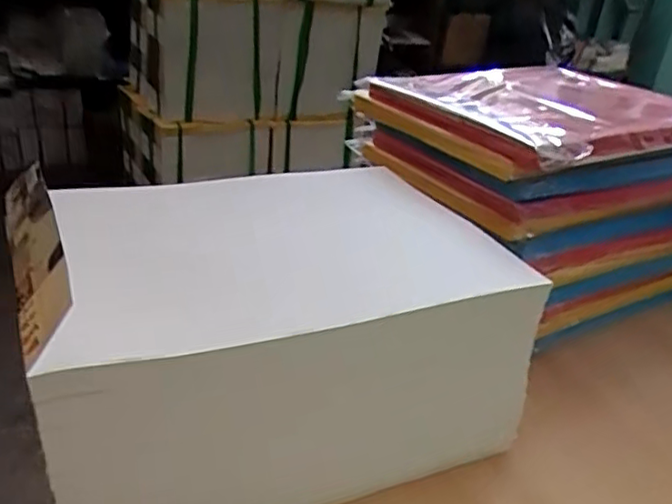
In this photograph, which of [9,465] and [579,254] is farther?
[9,465]

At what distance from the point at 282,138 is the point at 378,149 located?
4.163 feet

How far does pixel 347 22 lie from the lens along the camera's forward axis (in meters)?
1.921

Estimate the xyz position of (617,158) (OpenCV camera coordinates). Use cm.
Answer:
(28.8, -9.5, 64.5)

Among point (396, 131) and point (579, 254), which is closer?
point (579, 254)

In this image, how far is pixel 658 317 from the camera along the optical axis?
0.787 m

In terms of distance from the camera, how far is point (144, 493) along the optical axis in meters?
0.424

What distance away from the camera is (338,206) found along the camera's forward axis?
0.684 meters

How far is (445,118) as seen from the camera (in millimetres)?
721

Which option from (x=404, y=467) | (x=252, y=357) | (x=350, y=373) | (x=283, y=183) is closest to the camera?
(x=252, y=357)

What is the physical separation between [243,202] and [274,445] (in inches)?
10.69

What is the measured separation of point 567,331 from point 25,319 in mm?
576

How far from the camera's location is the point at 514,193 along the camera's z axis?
2.039 feet

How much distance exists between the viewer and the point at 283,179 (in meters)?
0.650

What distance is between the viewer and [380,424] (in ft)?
1.607

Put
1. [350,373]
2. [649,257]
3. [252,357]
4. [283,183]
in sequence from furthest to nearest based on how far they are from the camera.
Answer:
[649,257], [283,183], [350,373], [252,357]

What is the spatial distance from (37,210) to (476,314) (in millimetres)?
326

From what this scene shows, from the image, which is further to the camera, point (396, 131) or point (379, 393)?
point (396, 131)

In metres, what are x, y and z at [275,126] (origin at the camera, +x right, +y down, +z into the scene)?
(-0.195, -0.403, 2.015)

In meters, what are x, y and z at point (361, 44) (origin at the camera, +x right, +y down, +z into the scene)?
(0.084, -0.683, 2.073)

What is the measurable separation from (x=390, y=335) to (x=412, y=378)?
0.056 meters

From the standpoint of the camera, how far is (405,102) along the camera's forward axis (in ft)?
2.433

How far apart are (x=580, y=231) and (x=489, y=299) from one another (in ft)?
0.919
